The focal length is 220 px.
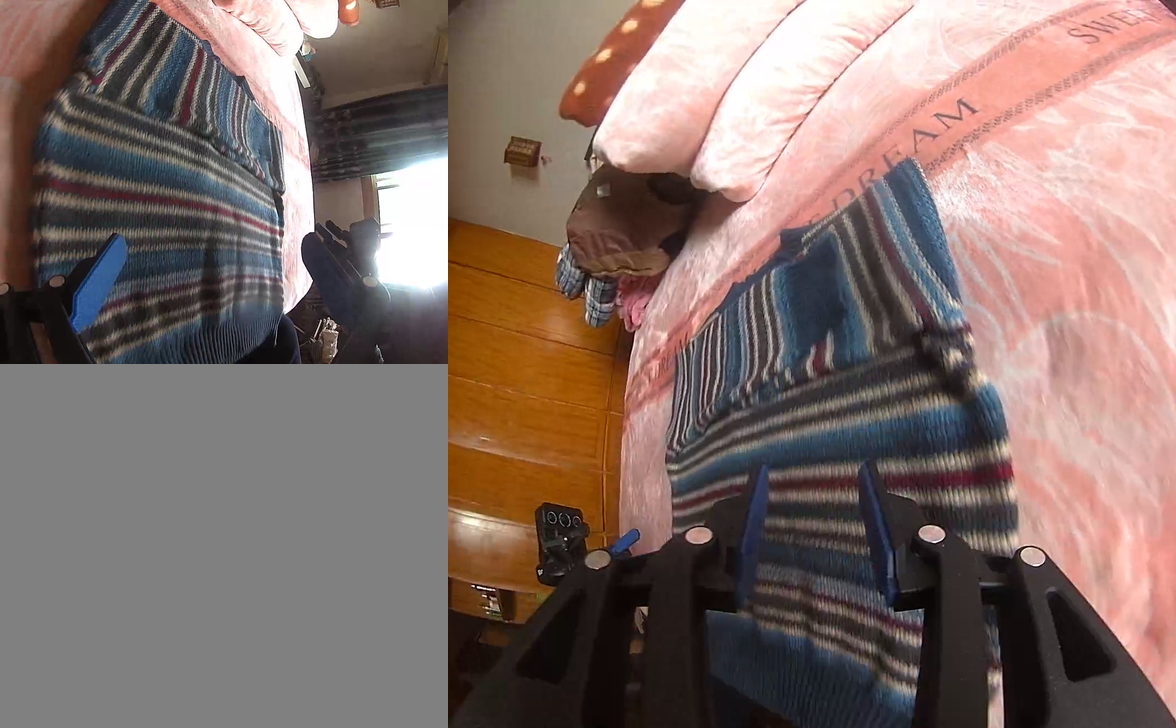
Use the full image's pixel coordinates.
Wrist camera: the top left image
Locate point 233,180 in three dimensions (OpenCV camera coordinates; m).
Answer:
(0.016, -0.003, 0.381)

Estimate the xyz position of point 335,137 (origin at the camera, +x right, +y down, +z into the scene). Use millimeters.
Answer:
(1429, -563, 2559)

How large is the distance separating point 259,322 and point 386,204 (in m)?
2.660

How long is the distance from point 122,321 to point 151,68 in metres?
0.281

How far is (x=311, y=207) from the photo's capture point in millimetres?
942

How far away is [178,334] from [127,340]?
2.92 inches

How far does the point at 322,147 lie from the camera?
2629mm

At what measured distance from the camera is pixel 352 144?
2421mm

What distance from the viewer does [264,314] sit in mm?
402

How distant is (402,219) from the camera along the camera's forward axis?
2057mm

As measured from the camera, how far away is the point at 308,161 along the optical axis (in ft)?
3.254

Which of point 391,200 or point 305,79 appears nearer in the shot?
point 305,79

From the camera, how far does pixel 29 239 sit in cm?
11.8

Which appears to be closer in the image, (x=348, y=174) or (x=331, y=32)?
(x=331, y=32)

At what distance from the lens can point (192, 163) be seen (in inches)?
11.55

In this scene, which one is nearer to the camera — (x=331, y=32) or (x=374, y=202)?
(x=331, y=32)

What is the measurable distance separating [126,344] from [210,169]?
0.843 feet
